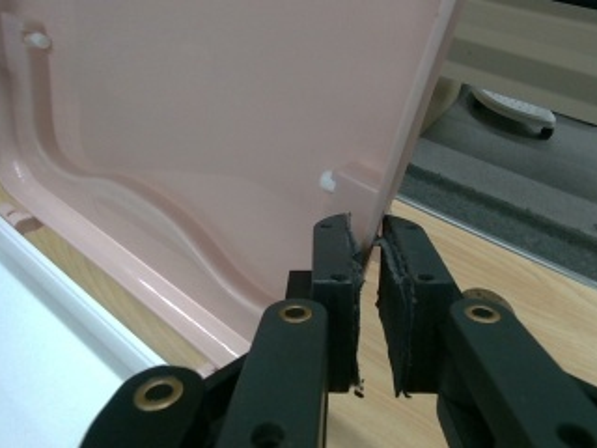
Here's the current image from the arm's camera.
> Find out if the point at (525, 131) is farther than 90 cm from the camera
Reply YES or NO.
YES
